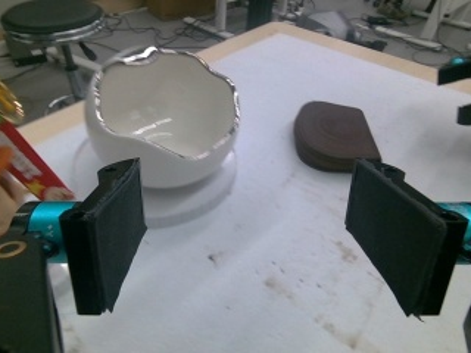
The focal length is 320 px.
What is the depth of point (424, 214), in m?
0.073
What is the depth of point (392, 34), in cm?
230.4
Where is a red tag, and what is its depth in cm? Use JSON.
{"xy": [9, 140], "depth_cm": 16.8}
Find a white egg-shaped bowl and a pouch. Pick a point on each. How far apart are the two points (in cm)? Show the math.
White egg-shaped bowl: pixel (164, 116), depth ≈ 32.6 cm
Pouch: pixel (336, 136), depth ≈ 35.0 cm
Gap across the image ≈ 18.5 cm
Depth gap = 35.0 - 32.6 = 2.4 cm
Straight-line distance = sqrt(gap across the image^2 + depth gap^2) = sqrt(18.5^2 + 2.4^2) = 18.7 cm
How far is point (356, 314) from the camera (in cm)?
23.6
